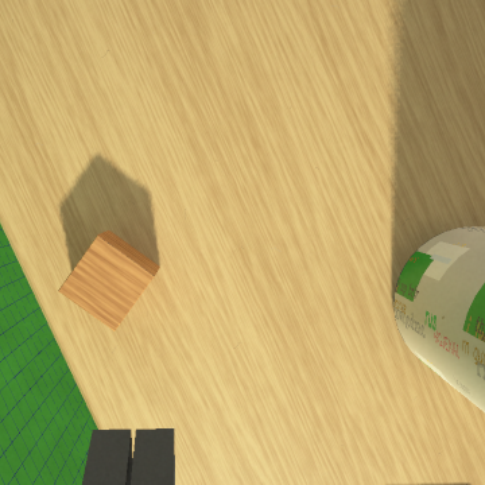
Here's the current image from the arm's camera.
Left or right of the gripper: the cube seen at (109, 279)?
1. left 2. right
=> 1
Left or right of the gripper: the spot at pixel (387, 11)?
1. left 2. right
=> 2
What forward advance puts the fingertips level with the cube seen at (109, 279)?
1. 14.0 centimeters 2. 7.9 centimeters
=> 1
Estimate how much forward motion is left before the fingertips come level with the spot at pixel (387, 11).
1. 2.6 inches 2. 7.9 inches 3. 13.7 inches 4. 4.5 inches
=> 2
